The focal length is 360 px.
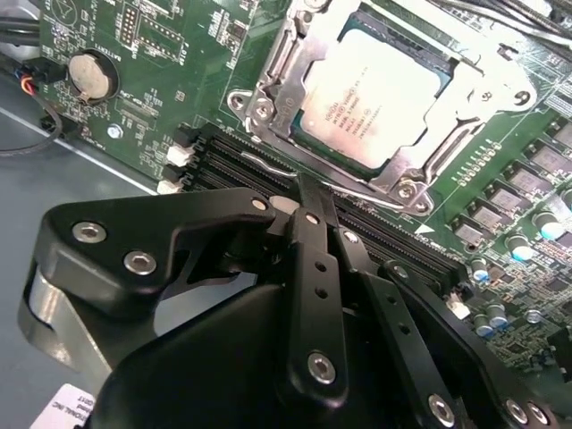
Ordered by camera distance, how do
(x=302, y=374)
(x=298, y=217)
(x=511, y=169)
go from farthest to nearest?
(x=511, y=169) > (x=298, y=217) > (x=302, y=374)

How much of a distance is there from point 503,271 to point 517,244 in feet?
0.069

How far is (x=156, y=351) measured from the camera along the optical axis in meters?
0.062

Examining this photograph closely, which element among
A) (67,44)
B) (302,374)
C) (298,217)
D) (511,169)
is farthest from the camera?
(67,44)

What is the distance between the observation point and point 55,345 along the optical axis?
78 millimetres

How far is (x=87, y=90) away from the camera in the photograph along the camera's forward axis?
16.4 cm

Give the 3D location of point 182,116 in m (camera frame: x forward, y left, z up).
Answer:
(0.166, 0.048, 0.045)

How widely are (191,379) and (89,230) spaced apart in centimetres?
3.7

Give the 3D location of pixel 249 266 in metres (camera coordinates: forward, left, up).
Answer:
(0.115, 0.011, -0.018)

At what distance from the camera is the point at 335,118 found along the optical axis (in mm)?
141

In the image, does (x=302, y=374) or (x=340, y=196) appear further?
(x=340, y=196)

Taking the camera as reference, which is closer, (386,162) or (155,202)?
(155,202)

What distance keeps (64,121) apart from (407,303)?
18.4 cm

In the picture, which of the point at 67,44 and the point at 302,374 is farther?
the point at 67,44

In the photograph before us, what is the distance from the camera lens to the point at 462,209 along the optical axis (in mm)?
157

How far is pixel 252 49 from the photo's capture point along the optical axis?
142 millimetres

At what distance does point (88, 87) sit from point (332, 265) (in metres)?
0.143

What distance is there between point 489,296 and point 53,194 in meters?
0.217

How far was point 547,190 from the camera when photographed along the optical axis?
14.2cm

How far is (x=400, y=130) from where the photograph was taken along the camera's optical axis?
13.8 cm

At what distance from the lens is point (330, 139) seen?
0.480ft

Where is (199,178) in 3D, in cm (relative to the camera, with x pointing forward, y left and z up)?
(17.6, 4.2, 1.7)

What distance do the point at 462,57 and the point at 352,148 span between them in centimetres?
5.0
